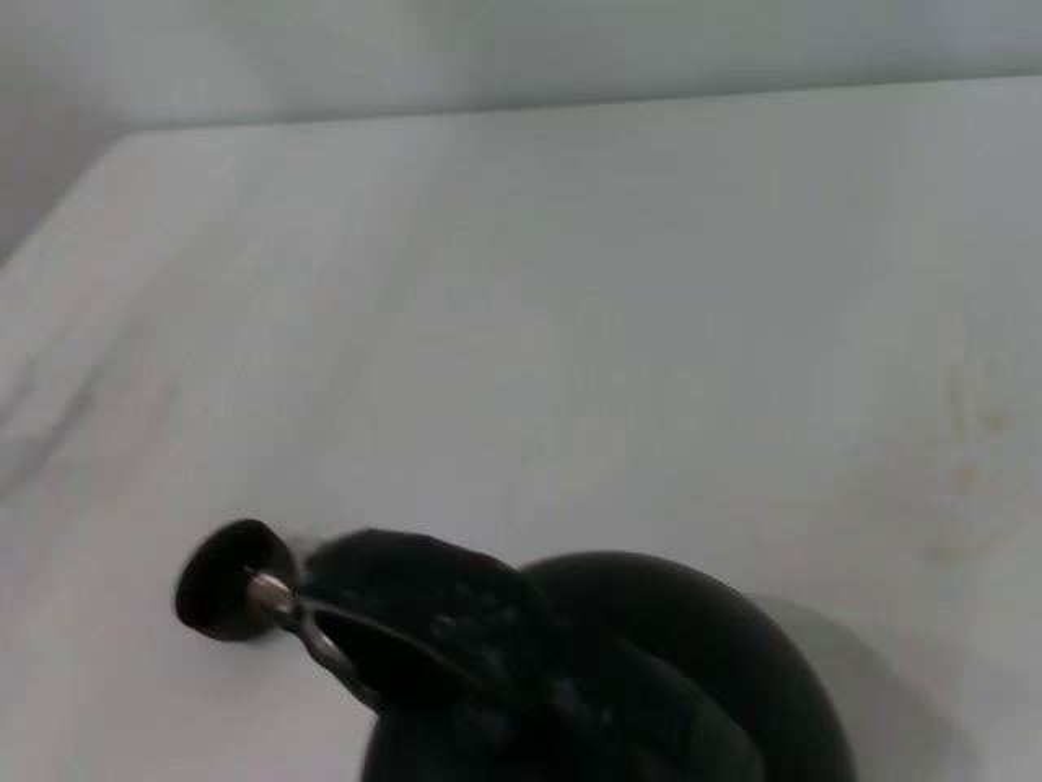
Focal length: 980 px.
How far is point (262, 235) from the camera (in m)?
0.66
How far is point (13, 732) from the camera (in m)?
0.48
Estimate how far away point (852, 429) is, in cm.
36.5
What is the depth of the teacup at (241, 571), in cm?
40.0
